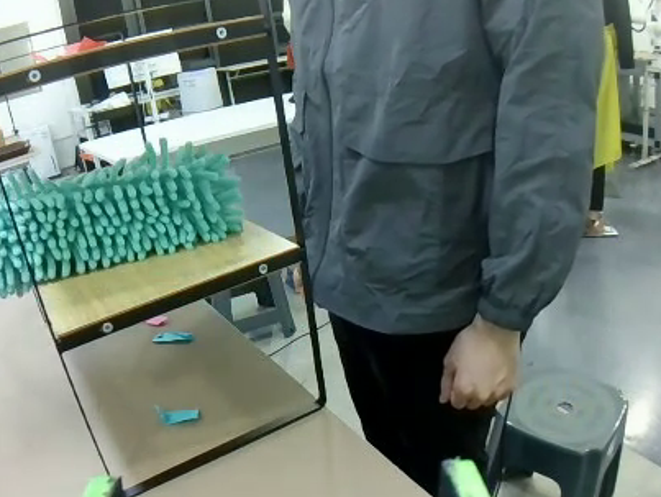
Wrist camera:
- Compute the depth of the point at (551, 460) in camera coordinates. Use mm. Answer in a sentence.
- Along the camera's viewing axis, the point at (551, 460) is 1046 millimeters out.
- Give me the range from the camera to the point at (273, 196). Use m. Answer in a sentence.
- The distance between the lens and the point at (273, 196) is 3.586 meters.
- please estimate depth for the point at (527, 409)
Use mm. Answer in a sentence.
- In this image, the depth of the point at (527, 409) is roughly 1135 millimeters.
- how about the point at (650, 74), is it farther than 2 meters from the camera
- yes
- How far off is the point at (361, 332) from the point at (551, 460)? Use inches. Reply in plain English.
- Straight-line distance, the point at (551, 460) to the point at (361, 332): 22.2 inches.
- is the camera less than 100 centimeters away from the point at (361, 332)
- yes
